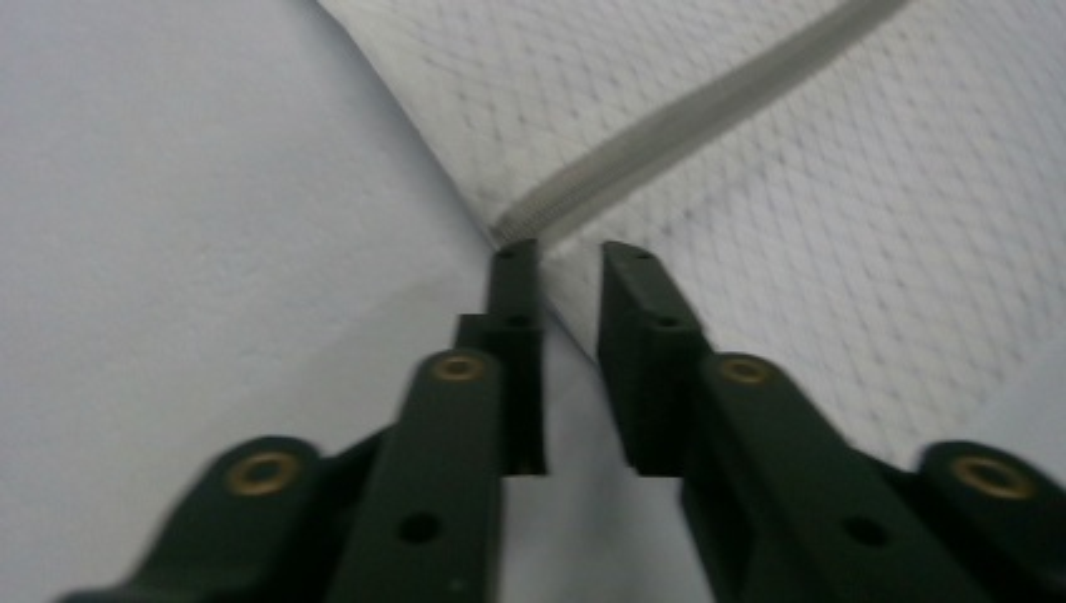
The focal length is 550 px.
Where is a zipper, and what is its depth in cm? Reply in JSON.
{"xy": [597, 182], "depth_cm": 11.8}
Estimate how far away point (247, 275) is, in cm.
11.9
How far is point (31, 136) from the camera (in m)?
0.126
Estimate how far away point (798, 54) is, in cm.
13.8
